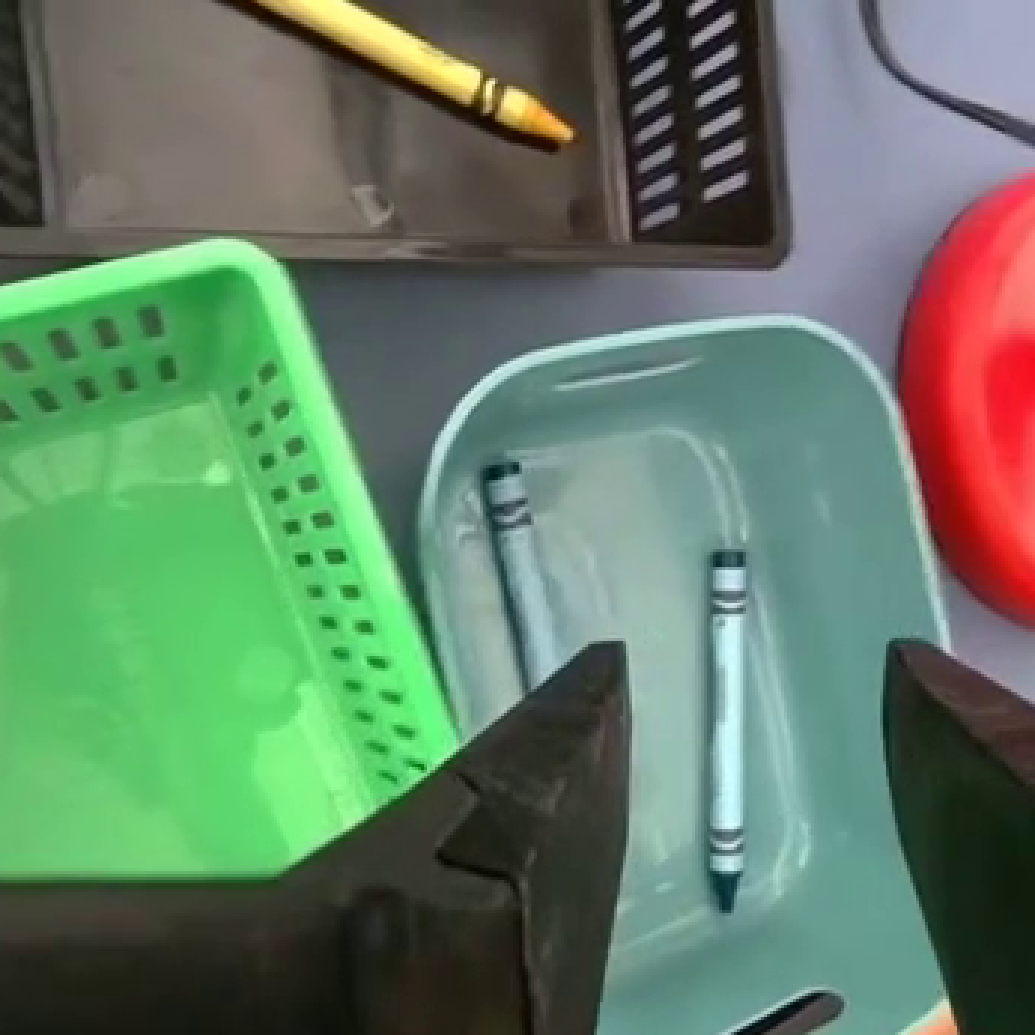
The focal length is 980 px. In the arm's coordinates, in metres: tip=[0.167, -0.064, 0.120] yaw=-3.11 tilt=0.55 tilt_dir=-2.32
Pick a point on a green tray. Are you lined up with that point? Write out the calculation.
Green tray: at (46, 598)
Spot straight below the gripper: (491, 620)
Gap right in the image ≈ -0.090 m
Gap up in the image ≈ 0.007 m
Image right, in the arm's axes = (cos(yaw), sin(yaw)) = (cos(-3.11), sin(-3.11)) = (-1.000, -0.032)
Image up, in the arm's axes = (-sin(yaw), cos(yaw)) = (0.032, -1.000)
Move = gap right * image right + gap up * image up = -0.090 * (-1.000, -0.032) + 0.007 * (0.032, -1.000) = (0.090, -0.004) m
New position = tip + move = (0.167, -0.064) + (0.090, -0.004) = (0.257, -0.068) m
Length of the move = sqrt(0.090^2 + (-0.004)^2) = 0.090 m
Lined up (within 0.02 m)? 0.090 >= 0.02, so no
